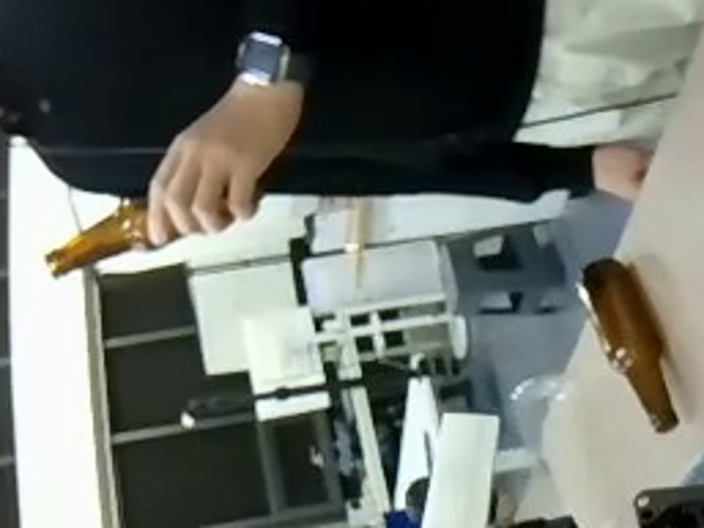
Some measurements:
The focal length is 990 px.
**Question:** Checking: how far is the surface at (x=513, y=332) from my camera right now? (in m)
**Answer:** approximately 4.3 m

**Question:** Tell me how far into the scene the surface at (x=702, y=12) sits, measured from the camera. (in m)
**Answer:** approximately 0.9 m

**Question:** Give the depth of the surface at (x=67, y=39) relative to the camera. (in m)
**Answer:** approximately 0.9 m

**Question:** camera to the surface at (x=173, y=165) longer than camera to the surface at (x=42, y=389)? Return a boolean.
**Answer:** false

**Question:** Find the depth of the surface at (x=50, y=515). (in m)
**Answer:** approximately 5.3 m

**Question:** the depth at the surface at (x=212, y=283)? (in m)
**Answer:** approximately 6.2 m

**Question:** What distance separates the surface at (x=702, y=12) from the surface at (x=50, y=515)? (in m)
**Answer:** approximately 5.2 m

